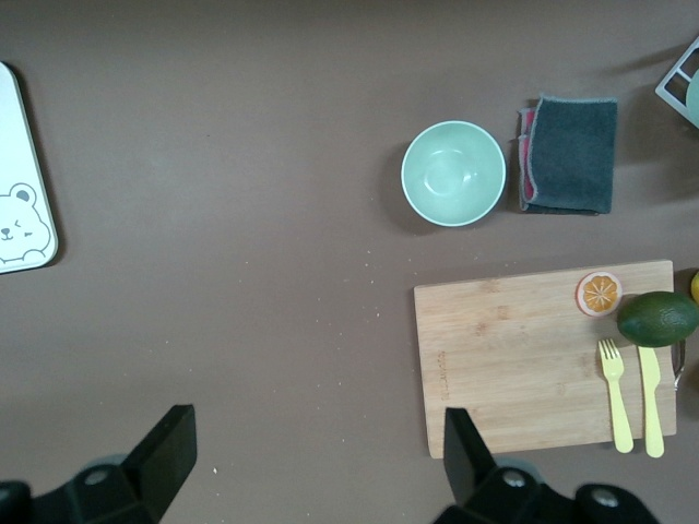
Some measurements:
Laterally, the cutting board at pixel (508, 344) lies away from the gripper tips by 22 centimeters to the right.
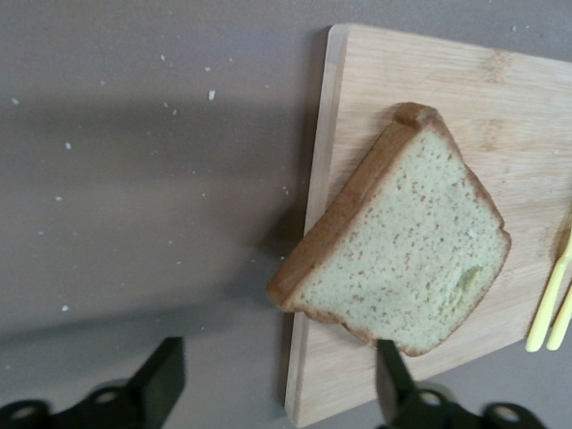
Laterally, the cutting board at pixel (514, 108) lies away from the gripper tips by 13 centimeters to the right.
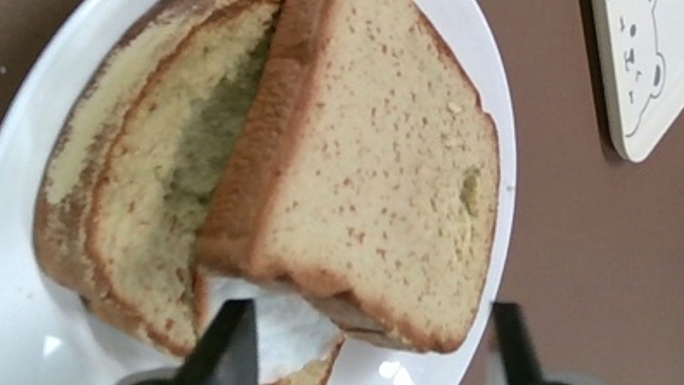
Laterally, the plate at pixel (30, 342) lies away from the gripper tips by 9 centimeters to the left.
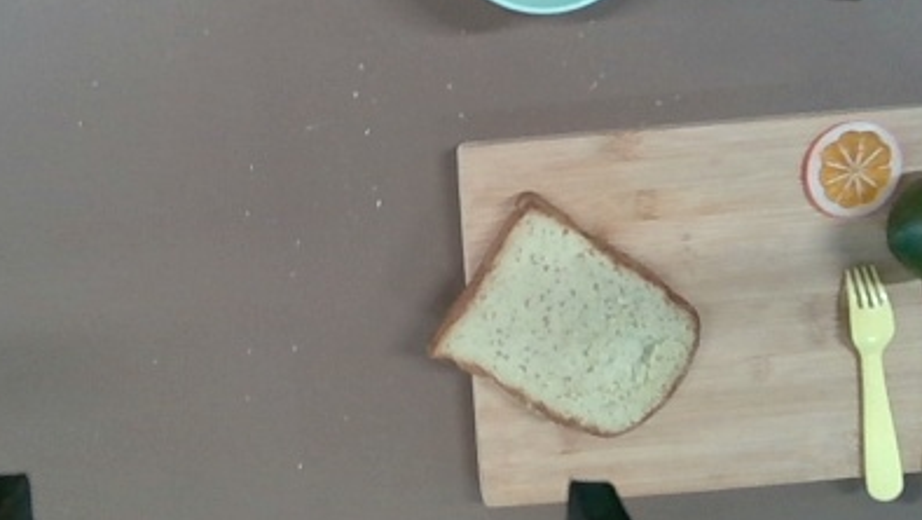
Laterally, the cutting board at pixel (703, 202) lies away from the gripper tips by 22 centimeters to the right.
